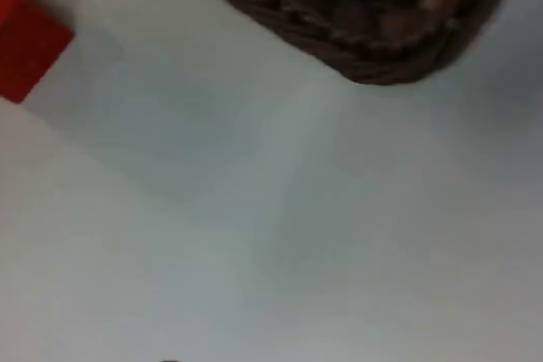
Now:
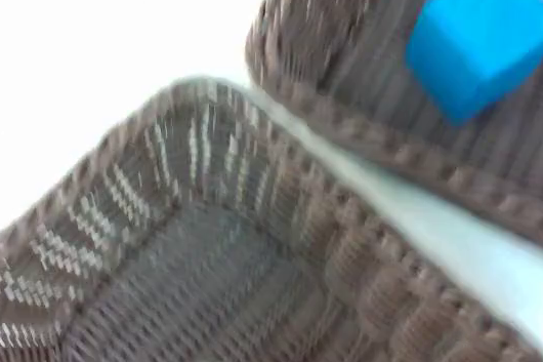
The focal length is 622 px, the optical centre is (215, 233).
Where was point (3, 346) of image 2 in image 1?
out of view
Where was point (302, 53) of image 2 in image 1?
out of view
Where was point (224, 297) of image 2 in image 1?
out of view
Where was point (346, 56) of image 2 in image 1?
out of view
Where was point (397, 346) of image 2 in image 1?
out of view
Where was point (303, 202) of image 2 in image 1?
out of view
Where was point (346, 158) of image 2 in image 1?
out of view
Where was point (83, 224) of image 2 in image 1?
out of view
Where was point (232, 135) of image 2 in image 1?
out of view
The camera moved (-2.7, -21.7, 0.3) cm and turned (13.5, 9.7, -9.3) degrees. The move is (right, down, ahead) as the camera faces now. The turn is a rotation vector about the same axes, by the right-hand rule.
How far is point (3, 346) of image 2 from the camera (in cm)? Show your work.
In image 1: out of view, so can't triangulate
Depth by eye ≈ 30.9 cm
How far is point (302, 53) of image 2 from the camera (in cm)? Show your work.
In image 1: out of view, so can't triangulate
Depth by eye ≈ 34.9 cm
